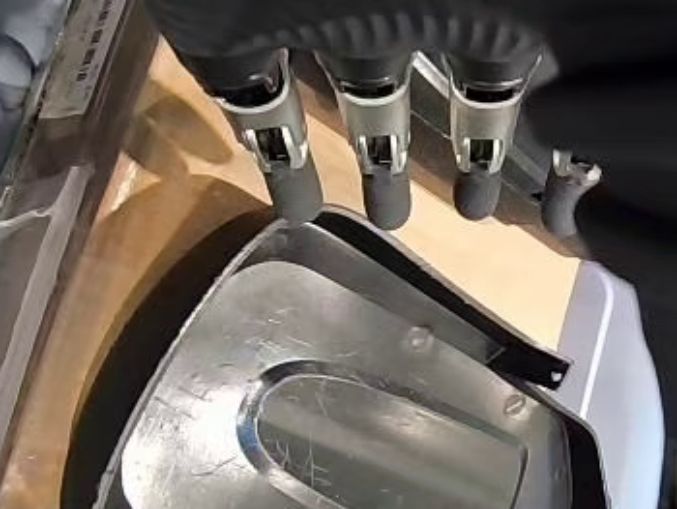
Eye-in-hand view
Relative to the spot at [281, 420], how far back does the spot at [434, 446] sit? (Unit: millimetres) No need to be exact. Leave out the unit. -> 46
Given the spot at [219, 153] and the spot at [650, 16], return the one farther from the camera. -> spot at [219, 153]
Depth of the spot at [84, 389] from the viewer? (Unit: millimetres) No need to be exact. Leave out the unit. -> 204
